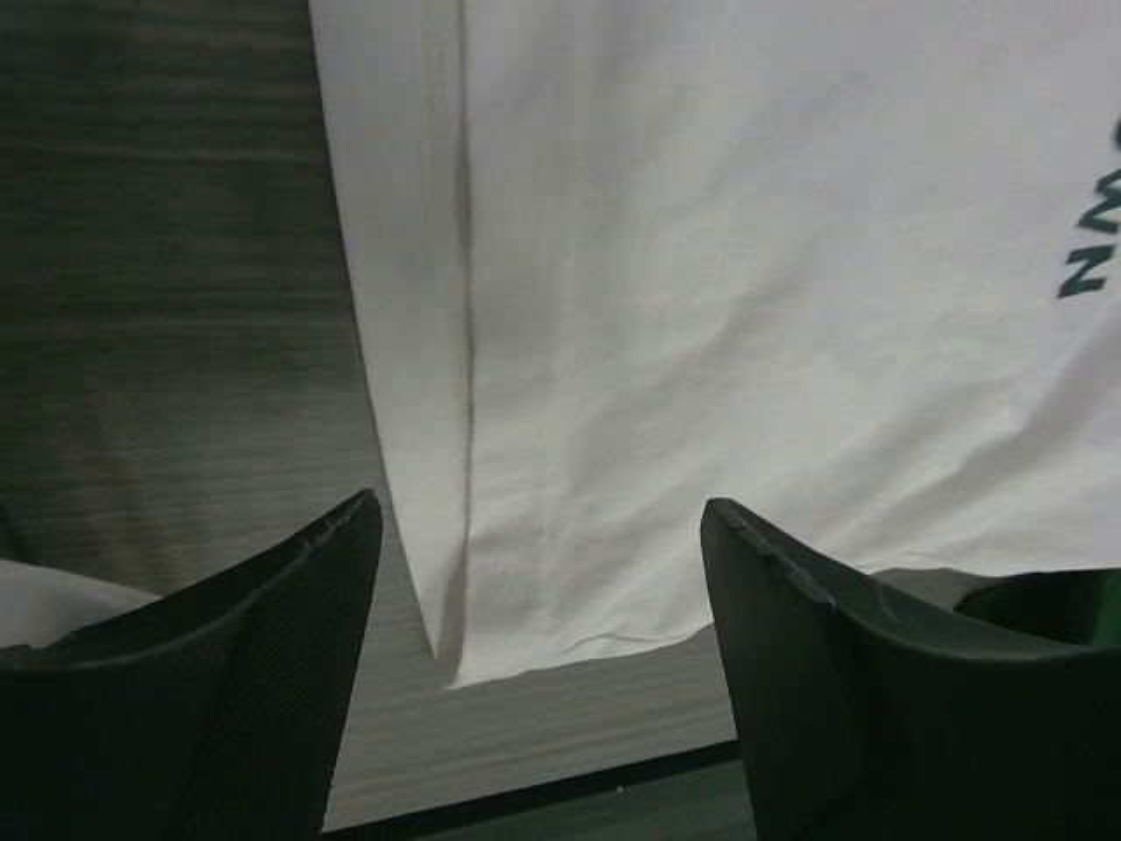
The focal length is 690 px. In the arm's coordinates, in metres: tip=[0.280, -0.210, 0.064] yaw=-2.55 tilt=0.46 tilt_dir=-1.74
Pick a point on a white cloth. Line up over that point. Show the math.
White cloth: at (780, 228)
Where the gripper would land: (490, 402)
Error right in the picture: about 0.083 m
Error up in the picture: about 0.042 m
Picture right, in the arm's axes = (cos(yaw), sin(yaw)) = (cos(-2.55), sin(-2.55)) = (-0.830, -0.558)
Picture up, in the arm's axes = (-sin(yaw), cos(yaw)) = (0.558, -0.830)
Move = error right * picture right + error up * picture up = 0.083 * (-0.830, -0.558) + 0.042 * (0.558, -0.830) = (-0.045, -0.081) m
Target = tip + move = (0.280, -0.210) + (-0.045, -0.081) = (0.235, -0.291) m
Distance to move = sqrt((-0.045)^2 + (-0.081)^2) = 0.093 m
Lined up before moving (within 0.02 m)? 0.093 >= 0.02, so no
